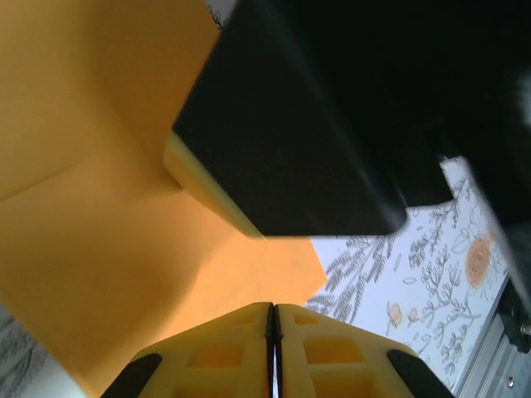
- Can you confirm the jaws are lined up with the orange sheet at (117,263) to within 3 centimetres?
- nope
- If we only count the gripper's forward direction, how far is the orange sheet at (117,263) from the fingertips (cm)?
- about 1.3 centimetres
